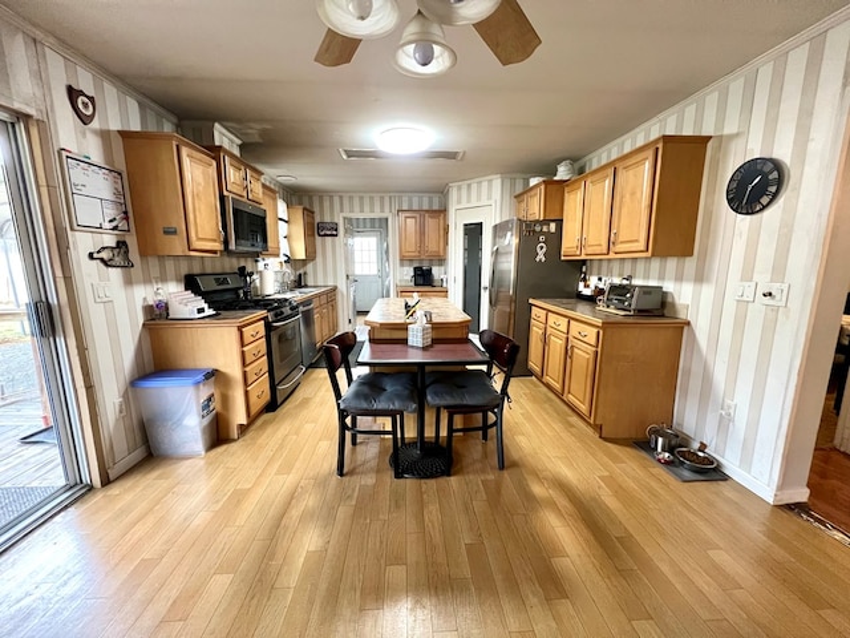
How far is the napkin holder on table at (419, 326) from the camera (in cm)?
227.1
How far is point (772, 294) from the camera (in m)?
1.896
